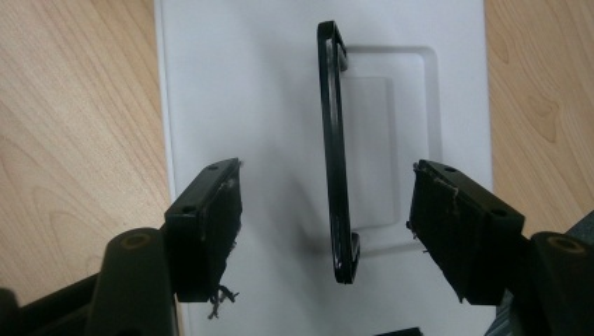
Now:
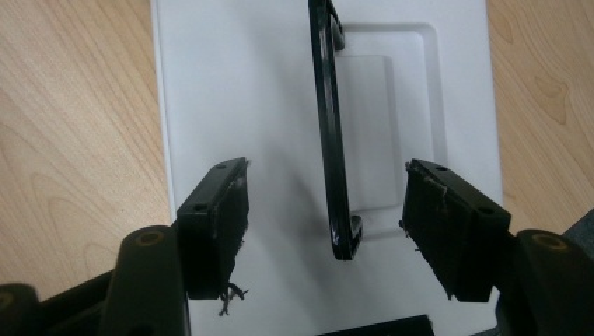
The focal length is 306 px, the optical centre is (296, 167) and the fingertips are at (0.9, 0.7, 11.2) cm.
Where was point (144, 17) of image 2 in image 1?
[148, 31]
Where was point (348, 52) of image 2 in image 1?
[350, 73]
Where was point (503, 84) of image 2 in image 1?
[498, 103]
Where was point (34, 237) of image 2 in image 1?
[35, 250]
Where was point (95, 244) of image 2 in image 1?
[98, 257]
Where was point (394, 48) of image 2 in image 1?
[395, 68]
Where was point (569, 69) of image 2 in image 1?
[560, 89]
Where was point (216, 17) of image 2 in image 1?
[223, 35]
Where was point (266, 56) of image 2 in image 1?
[272, 73]
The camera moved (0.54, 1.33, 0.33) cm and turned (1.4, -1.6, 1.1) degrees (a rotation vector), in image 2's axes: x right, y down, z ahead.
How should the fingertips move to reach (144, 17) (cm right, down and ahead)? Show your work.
Match in image 1: (148, 31)
Lens distortion: small
With the camera's turn undone = (148, 31) rotated by (-1.4, 1.6, -1.1) degrees = (157, 44)
Parallax in y = 44 − 17 = 27 px
Pixels from centre = 44 − 167 = -123 px
Depth = (focal length × move down − pixels from centre × move ahead) / parallax = (306 × 1.33 − (-123) × 0.33) / 27 = (406.98 − (-40.59)) / 27 = 447.57 / 27 = 16.6 cm
Right of the camera ≈ -8.3 cm
Down from the camera ≈ -8.3 cm
From the fingertips = (right, down, depth) − fingertips = (-8.3, -8.3, 16.6) − (0.9, 0.7, 11.2) = (-9.2, -9.0, 5.4) cm
Between the fingers? no
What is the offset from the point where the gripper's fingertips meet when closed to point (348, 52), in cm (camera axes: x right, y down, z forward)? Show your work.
Match in image 1: (350, 73)
Lens distortion: small
With the camera's turn undone = (350, 73) rotated by (-1.4, 1.6, -1.1) degrees = (357, 80)
Parallax in y = 80 − 52 = 28 px
Pixels from centre = 80 − 167 = -87 px
Depth = (focal length × move down − pixels from centre × move ahead) / parallax = (306 × 1.33 − (-87) × 0.33) / 28 = (406.98 − (-28.71)) / 28 = 435.69 / 28 = 15.6 cm
Right of the camera = (x − centre x) × depth / focal length = (348 − 296) × 15.6 / 306 = 2.7 cm
Down from the camera = (y − centre y) × depth / focal length = (52 − 167) × 15.6 / 306 = -5.9 cm
From the fingertips = (right, down, depth) − fingertips = (2.7, -5.9, 15.6) − (0.9, 0.7, 11.2) = (1.8, -6.6, 4.4) cm
Between the fingers? no
